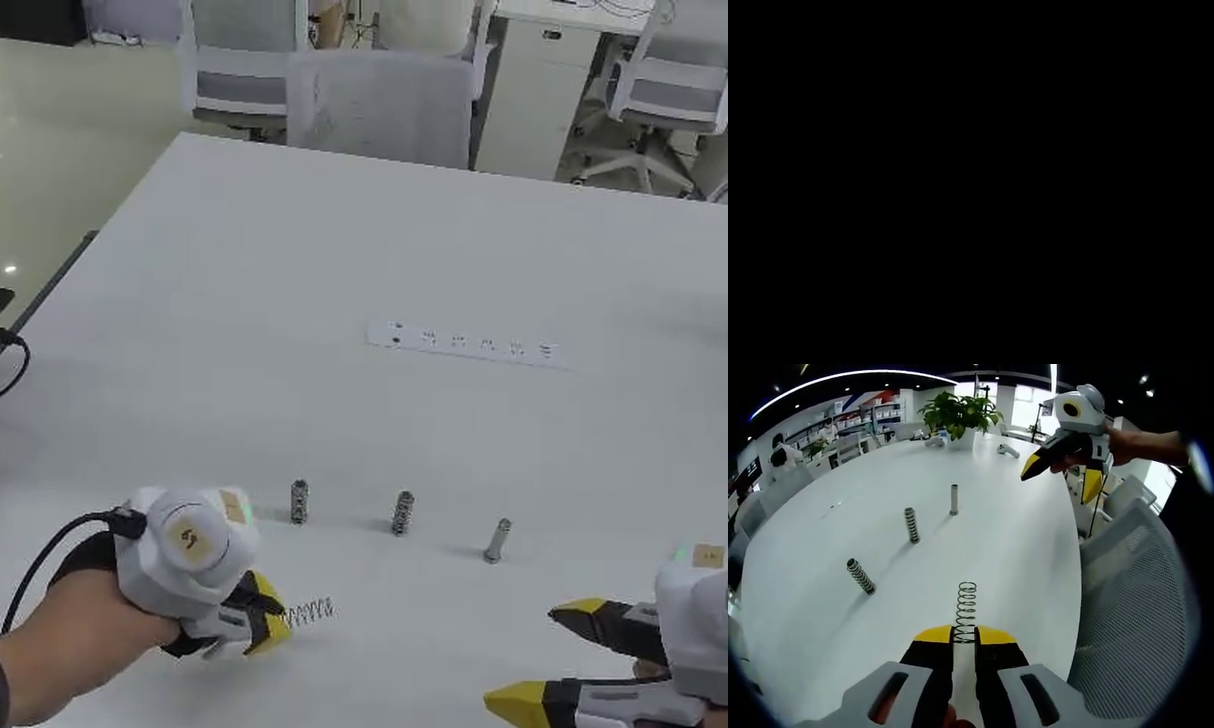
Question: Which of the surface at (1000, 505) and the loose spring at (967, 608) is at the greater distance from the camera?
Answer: surface at (1000, 505)

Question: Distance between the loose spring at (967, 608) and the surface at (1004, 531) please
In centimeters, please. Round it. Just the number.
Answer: 15

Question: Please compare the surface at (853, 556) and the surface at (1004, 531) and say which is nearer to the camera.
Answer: surface at (853, 556)

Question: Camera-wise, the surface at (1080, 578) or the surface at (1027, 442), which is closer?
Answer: surface at (1080, 578)

